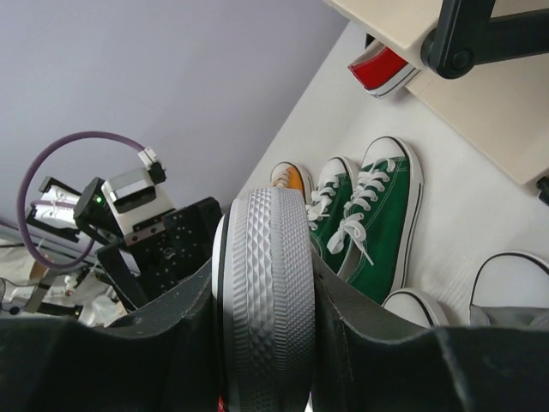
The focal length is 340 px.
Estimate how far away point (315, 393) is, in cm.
10.3
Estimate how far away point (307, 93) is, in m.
0.855
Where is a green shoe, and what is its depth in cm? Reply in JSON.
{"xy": [382, 209], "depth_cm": 42.3}
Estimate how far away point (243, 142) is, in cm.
93.1
